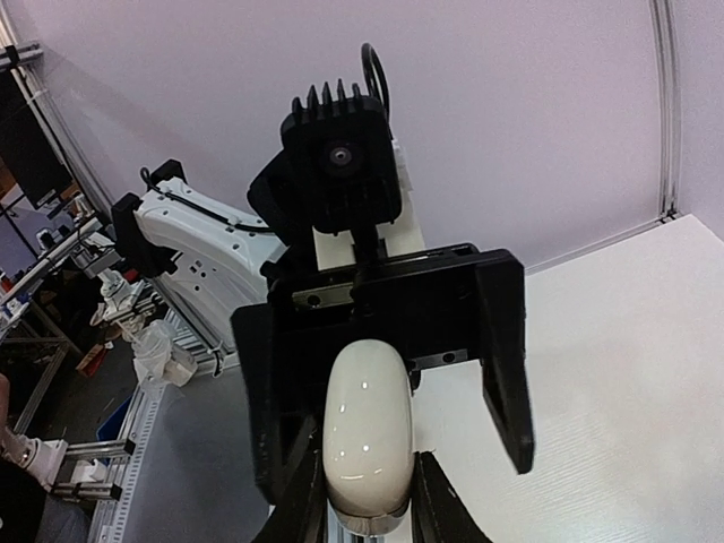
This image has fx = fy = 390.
* **point (326, 273) distance from viewpoint:** 18 cm.
* **point (154, 149) depth from viewpoint:** 55 cm.
* **farther one between point (582, 160) and point (123, 434):** Point (123, 434).
